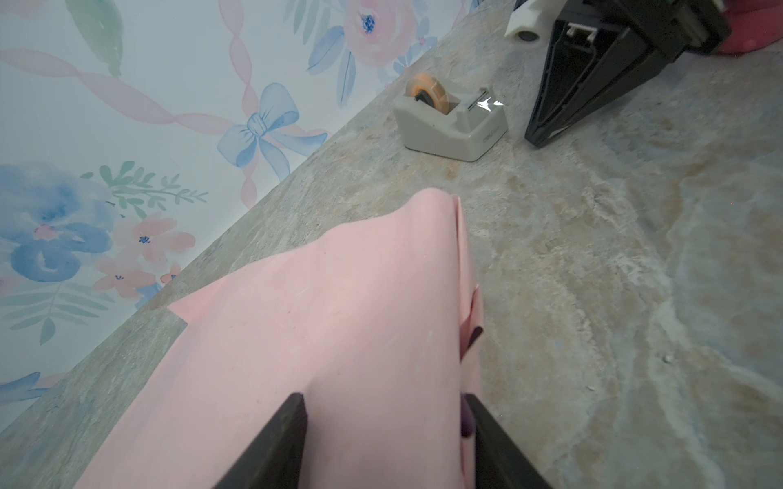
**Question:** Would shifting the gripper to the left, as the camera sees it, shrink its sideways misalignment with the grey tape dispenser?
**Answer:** no

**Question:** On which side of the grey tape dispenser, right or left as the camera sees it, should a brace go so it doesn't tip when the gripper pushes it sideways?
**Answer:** right

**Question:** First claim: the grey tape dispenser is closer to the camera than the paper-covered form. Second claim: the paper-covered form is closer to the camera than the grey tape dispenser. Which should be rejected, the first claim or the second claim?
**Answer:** the first claim

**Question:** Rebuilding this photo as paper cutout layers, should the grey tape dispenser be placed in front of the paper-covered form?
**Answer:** no

